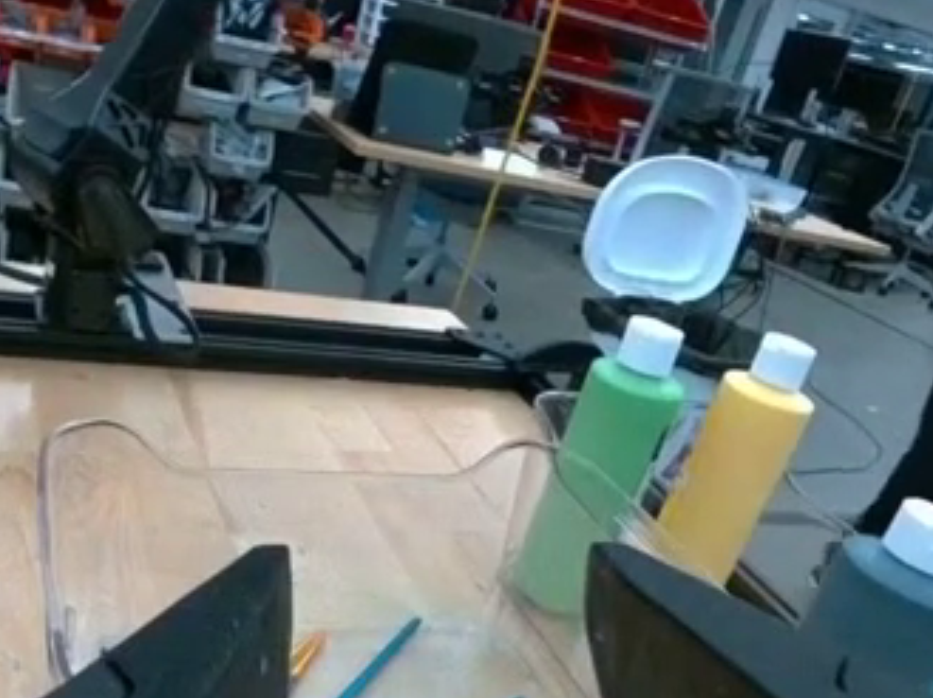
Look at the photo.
With 12 o'clock as straight ahead, which is closer to the direction of the green bottle at <630, 401> for a viewer in front of the camera looking back at it: 3 o'clock or 9 o'clock? 9 o'clock
If you had to nudge the white cap at <931, 540> out of the gripper's reach, which direction, right or left, in the camera frame would you nudge it? right
If this photo is mirrored horizontally, which side of the white cap at <931, 540> will the green bottle at <630, 401> be on, left or right? right
